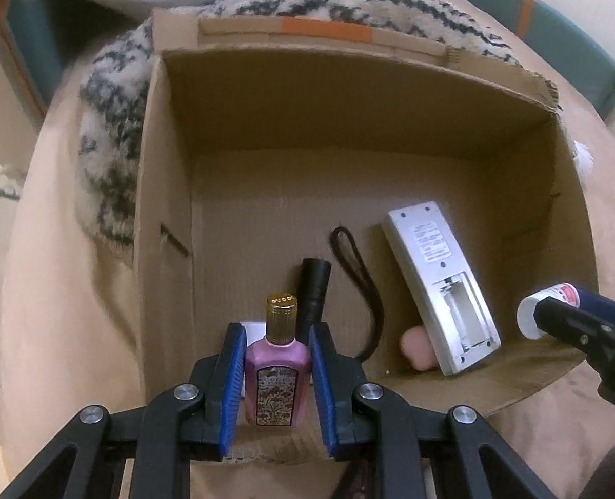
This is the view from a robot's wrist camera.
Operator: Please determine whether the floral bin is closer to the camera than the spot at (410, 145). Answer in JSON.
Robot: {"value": null}
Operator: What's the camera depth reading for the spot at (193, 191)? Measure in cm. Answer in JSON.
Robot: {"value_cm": 21.2}
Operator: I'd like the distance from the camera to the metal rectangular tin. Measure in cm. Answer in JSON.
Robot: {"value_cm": null}
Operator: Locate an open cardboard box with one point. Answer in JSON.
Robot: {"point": [158, 167]}
